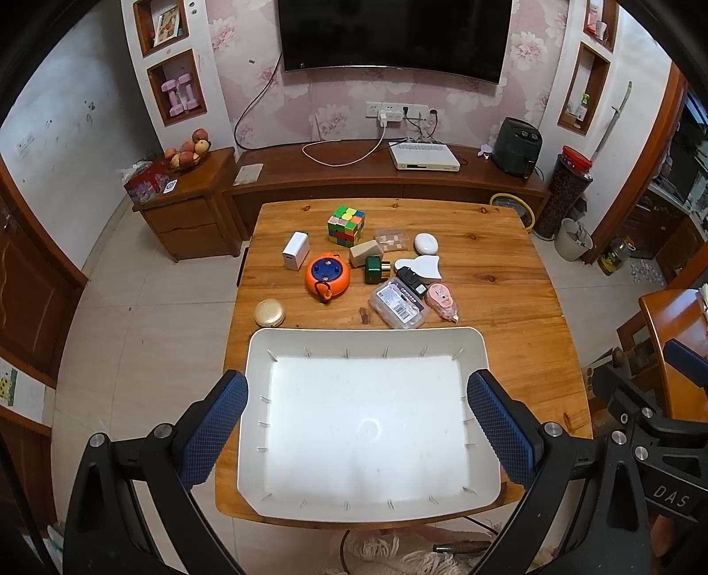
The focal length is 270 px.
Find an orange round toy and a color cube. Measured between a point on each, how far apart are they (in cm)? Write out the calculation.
Orange round toy: pixel (328, 274), depth ≈ 48.9 cm
Color cube: pixel (345, 226), depth ≈ 52.8 cm
Offset across the image ≈ 10.3 cm
Depth offset = 52.8 - 48.9 = 3.9 cm
Total distance = sqrt(offset across the image^2 + depth offset^2) = sqrt(10.3^2 + 3.9^2) = 11.0 cm
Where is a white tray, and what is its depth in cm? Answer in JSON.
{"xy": [359, 426], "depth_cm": 39.0}
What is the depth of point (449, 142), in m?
1.360
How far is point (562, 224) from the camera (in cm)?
131.9
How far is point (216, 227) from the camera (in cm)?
123.2
